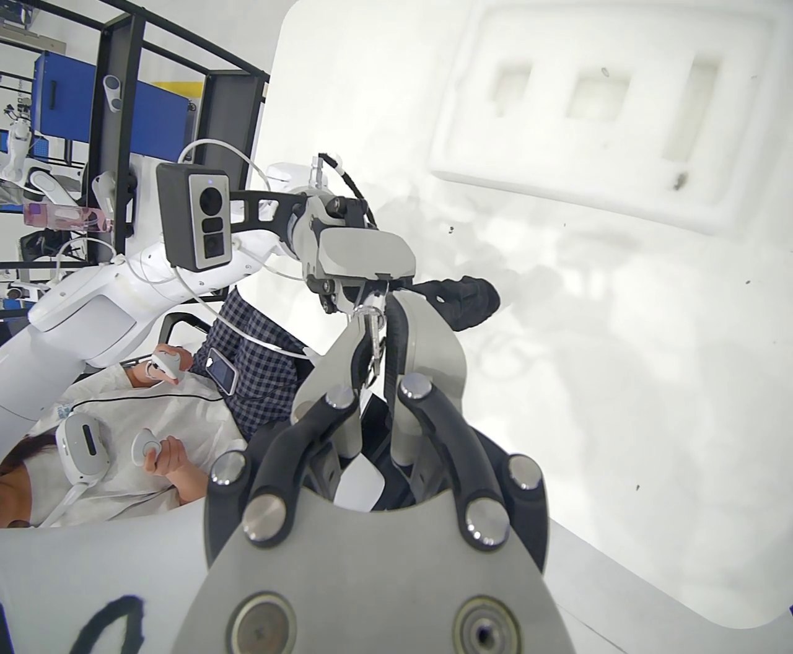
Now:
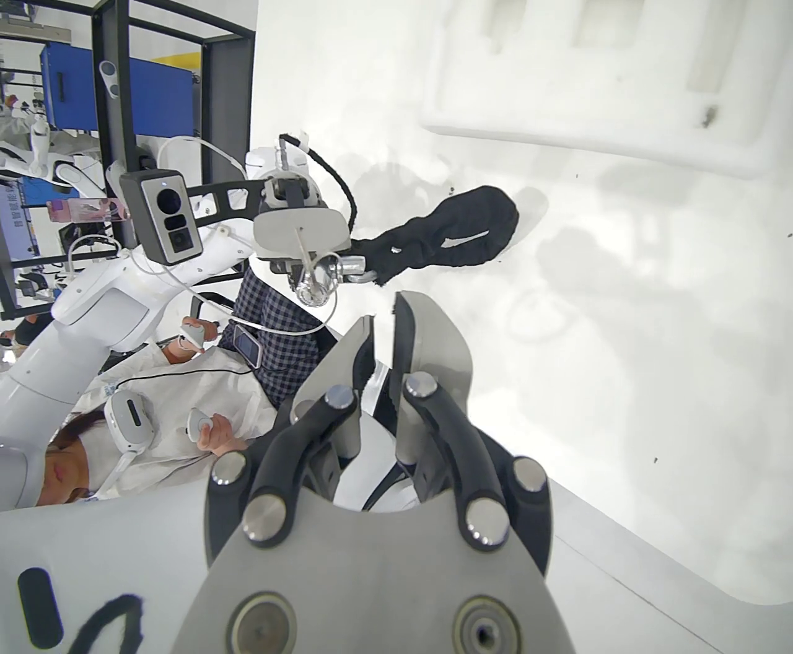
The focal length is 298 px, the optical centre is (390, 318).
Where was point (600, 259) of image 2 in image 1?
[585, 297]
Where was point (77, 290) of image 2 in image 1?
[61, 294]
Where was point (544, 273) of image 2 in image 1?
[535, 308]
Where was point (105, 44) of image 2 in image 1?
[111, 59]
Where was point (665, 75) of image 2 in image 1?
[643, 146]
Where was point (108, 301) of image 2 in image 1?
[92, 309]
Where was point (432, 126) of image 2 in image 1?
[439, 171]
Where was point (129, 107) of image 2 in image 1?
[129, 123]
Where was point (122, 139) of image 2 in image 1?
[117, 152]
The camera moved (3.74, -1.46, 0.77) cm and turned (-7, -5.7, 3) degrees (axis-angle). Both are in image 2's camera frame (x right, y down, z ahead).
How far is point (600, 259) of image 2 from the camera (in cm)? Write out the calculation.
Same point in image 1: (585, 297)
Lens distortion: too large to triangulate
Estimated depth ≈ 29.0 cm
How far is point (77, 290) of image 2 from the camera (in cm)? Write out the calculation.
Same point in image 1: (61, 294)
Lens distortion: too large to triangulate
Estimated depth ≈ 36.1 cm
